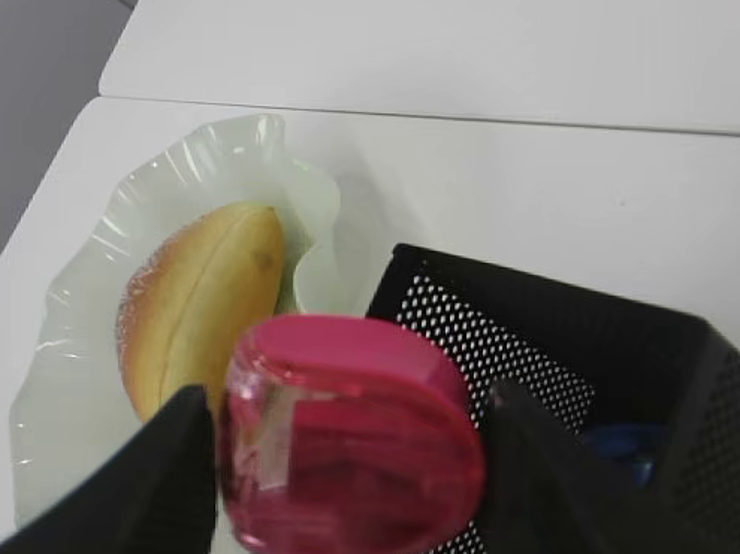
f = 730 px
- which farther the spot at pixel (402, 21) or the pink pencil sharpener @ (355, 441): spot at pixel (402, 21)
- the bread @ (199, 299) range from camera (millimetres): 325
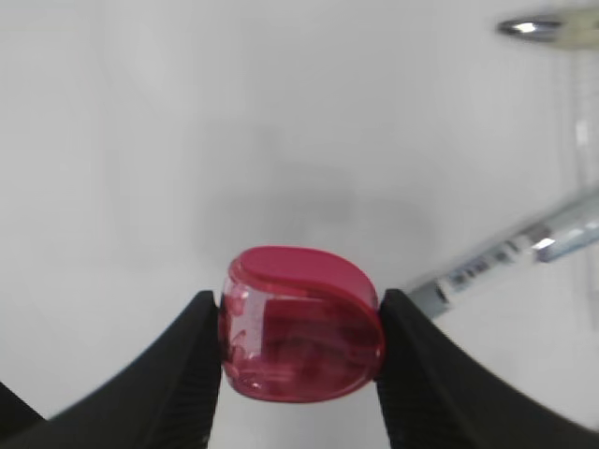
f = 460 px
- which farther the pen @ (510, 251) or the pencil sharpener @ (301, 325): pen
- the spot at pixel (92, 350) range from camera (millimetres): 202
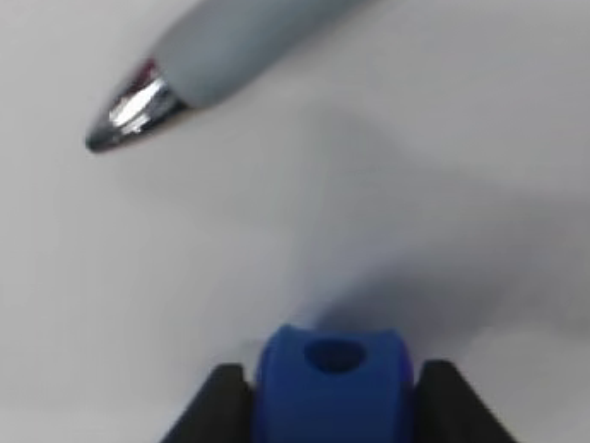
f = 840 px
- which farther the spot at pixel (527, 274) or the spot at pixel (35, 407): spot at pixel (35, 407)
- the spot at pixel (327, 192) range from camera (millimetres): 118
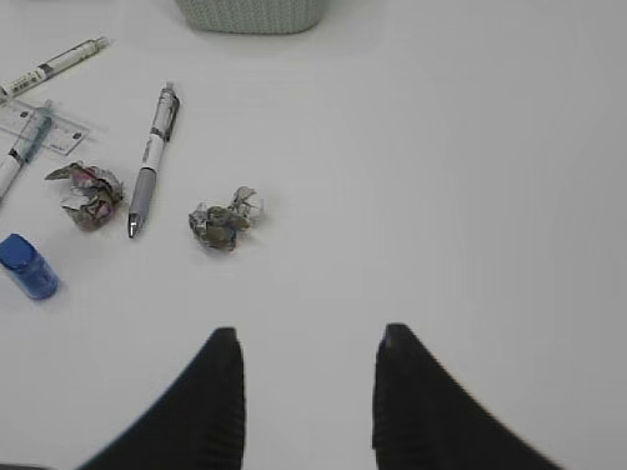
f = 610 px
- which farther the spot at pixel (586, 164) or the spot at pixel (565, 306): spot at pixel (586, 164)
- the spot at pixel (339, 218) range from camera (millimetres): 414
